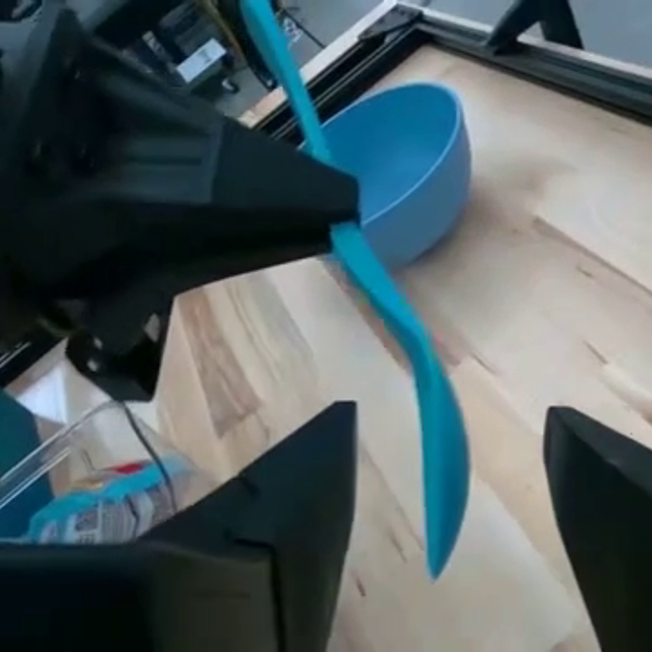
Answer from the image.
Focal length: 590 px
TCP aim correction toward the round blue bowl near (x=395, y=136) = 1 centimetre to the left, then 3 centimetres up
